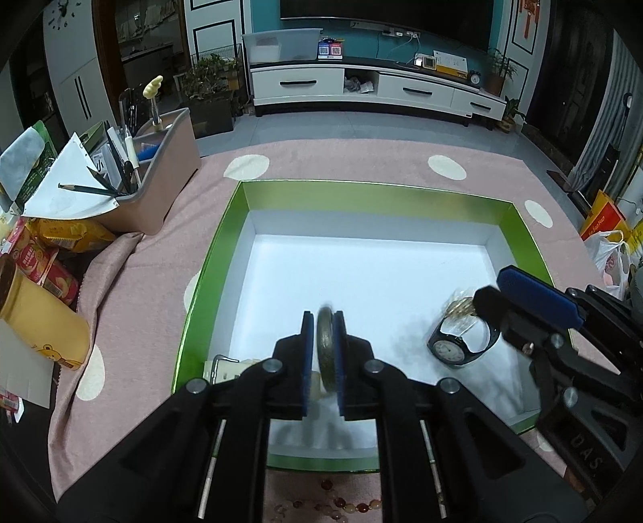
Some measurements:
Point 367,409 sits 0.06 m from the camera.
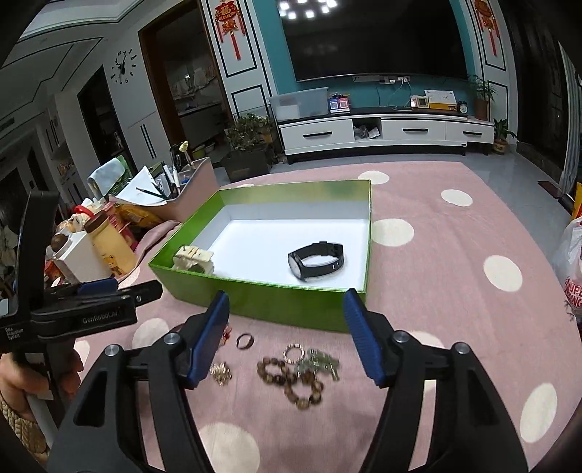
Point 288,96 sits 1.55 m from the camera.
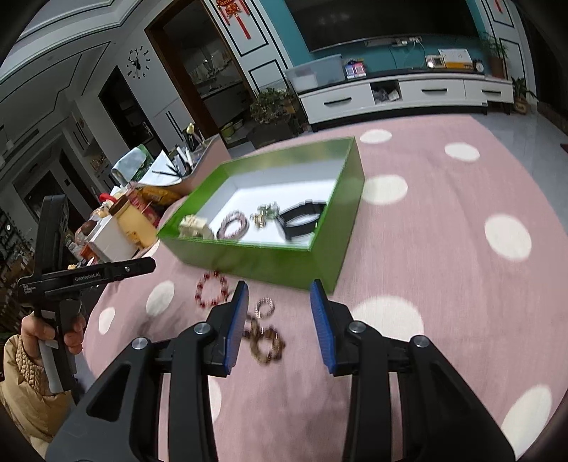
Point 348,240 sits 0.24 m from the camera.
